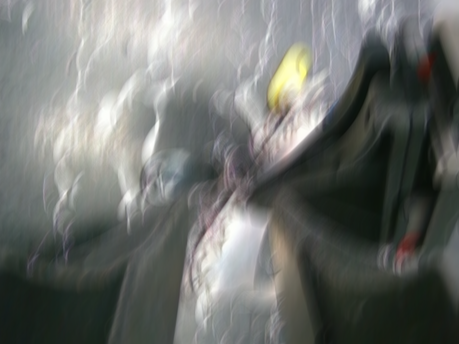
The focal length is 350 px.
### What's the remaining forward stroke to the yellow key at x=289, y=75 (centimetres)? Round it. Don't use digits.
thirteen centimetres

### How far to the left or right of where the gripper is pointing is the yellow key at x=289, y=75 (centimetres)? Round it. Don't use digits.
four centimetres to the right

